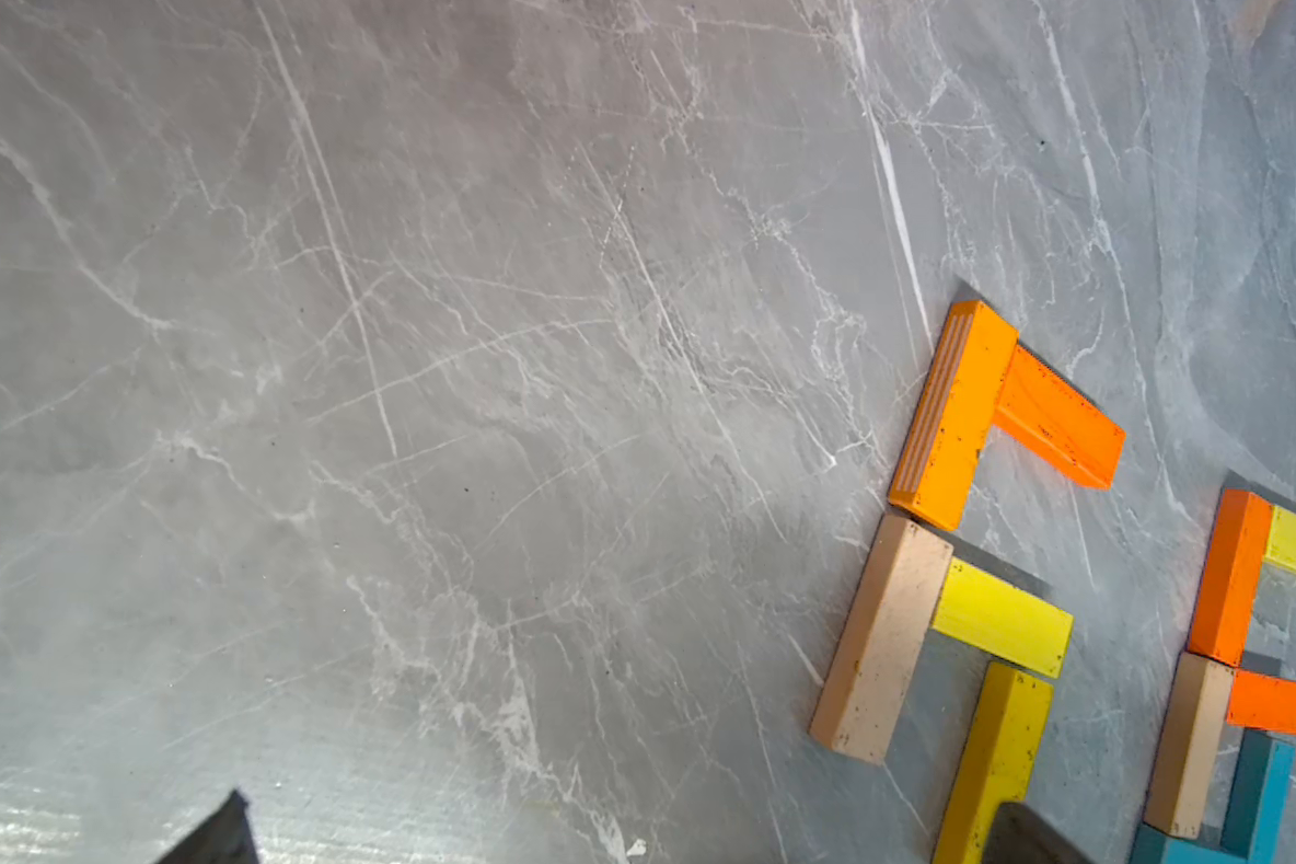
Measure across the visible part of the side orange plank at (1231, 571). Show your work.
Actual size ≈ 8.8 cm
Endpoints: (1213, 658), (1249, 493)
Apparent size = √((1249 - 1213)² + (658 - 493)²) = 169 px
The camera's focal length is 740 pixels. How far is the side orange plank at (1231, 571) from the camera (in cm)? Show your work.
Distance from the camera = focal length × actual size / apparent size = 740 × 8.8 / 169 = 38.5 cm
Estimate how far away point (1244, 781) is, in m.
0.436
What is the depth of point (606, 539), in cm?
24.8
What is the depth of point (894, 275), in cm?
30.1
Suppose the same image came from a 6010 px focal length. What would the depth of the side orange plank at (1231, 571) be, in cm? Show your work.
Distance from the camera = focal length × actual size / apparent size = 6010 × 8.8 / 169 = 312.9 cm
